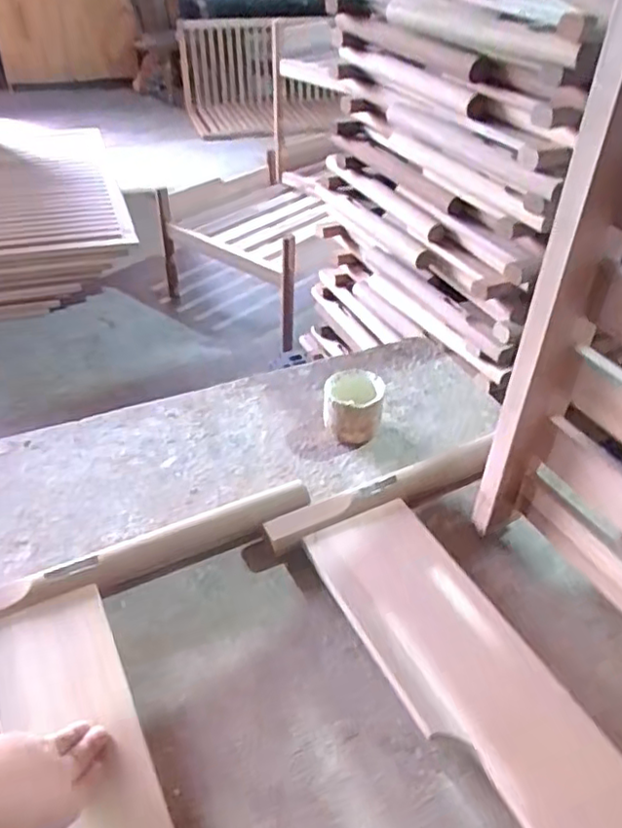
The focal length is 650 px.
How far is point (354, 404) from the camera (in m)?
0.93
